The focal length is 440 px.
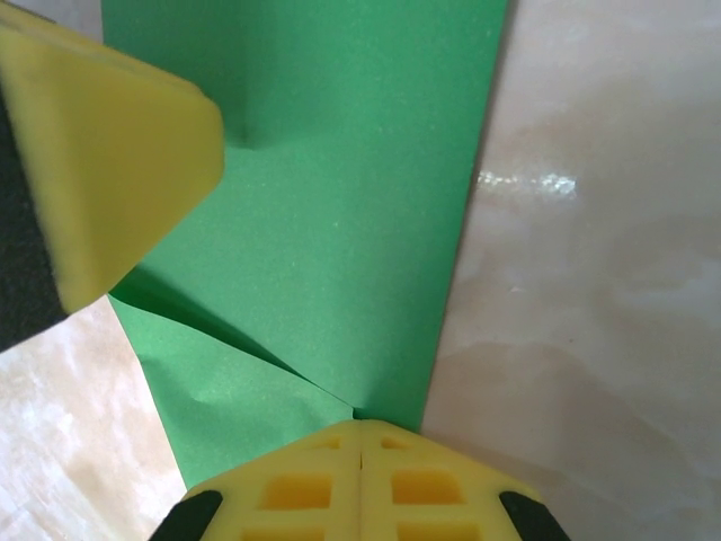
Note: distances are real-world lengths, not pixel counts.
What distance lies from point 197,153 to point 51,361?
0.421 feet

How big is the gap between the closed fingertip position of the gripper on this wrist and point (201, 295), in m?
0.05

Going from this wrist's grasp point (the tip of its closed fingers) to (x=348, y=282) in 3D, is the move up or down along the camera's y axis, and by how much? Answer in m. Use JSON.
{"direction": "up", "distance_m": 0.034}

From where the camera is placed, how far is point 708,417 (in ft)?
0.20

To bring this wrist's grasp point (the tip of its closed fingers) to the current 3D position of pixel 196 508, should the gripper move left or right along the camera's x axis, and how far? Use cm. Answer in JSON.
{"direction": "left", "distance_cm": 2.3}

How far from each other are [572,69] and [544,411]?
53 mm

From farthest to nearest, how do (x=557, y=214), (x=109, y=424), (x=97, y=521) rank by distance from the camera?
(x=97, y=521)
(x=109, y=424)
(x=557, y=214)

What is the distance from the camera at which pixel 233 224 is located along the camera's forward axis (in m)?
0.10

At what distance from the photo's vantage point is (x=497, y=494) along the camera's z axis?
0.06 meters

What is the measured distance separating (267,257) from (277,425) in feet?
0.14

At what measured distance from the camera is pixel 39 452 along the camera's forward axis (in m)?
0.18

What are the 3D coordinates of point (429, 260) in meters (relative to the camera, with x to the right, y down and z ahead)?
(0.012, -0.003, 0.078)

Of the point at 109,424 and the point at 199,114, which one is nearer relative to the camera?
the point at 199,114

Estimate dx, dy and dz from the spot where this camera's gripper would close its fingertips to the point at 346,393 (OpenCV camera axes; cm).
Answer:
(-0.4, -1.0, 0.1)

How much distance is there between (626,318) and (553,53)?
3.9 cm

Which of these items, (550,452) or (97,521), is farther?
(97,521)

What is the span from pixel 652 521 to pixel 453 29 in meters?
0.08

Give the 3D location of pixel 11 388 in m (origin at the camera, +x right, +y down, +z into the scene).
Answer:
(-0.146, 0.047, 0.183)

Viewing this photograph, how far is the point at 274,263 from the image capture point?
9.5 cm

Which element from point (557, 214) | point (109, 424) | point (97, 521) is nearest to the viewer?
point (557, 214)

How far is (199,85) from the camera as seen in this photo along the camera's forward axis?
9.3 cm

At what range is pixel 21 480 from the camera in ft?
0.67

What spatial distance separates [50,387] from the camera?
165mm

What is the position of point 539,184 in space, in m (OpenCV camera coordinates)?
(0.027, -0.014, 0.066)

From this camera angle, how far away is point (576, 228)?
6.5 centimetres
